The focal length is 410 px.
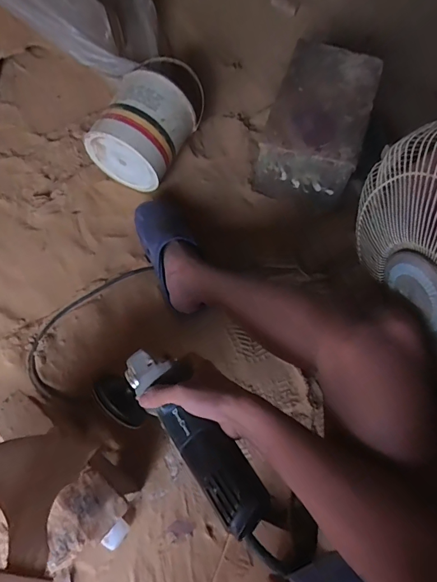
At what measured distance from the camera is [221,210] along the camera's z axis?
35.44 inches

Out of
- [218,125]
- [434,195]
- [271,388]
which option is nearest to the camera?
[434,195]

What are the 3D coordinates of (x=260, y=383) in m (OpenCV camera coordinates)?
(0.081, 0.177, 0.772)

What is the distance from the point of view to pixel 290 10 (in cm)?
109.7

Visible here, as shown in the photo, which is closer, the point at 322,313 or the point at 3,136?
the point at 322,313

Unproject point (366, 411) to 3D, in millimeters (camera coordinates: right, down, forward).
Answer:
(150, 122, 412)

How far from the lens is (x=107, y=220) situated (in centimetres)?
90.8

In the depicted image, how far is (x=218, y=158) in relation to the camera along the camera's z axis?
97.3 centimetres

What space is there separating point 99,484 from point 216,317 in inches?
14.54

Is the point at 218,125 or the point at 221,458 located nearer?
the point at 221,458

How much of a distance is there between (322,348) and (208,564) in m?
0.436

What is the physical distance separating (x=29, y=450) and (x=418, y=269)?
49.4cm

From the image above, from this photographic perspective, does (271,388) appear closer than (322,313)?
No

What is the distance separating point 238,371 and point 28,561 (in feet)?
1.433

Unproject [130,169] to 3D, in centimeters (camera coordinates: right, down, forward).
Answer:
(-19.1, -26.4, 87.8)

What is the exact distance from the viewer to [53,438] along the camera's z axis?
512mm

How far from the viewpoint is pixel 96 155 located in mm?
881

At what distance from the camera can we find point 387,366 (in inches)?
15.93

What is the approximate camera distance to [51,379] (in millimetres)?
765

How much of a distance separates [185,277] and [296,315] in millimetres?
262

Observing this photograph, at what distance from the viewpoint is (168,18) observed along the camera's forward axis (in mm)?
1099

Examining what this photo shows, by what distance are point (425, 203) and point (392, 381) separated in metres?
0.178

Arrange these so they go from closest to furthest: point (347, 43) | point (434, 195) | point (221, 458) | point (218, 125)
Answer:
point (434, 195), point (221, 458), point (218, 125), point (347, 43)
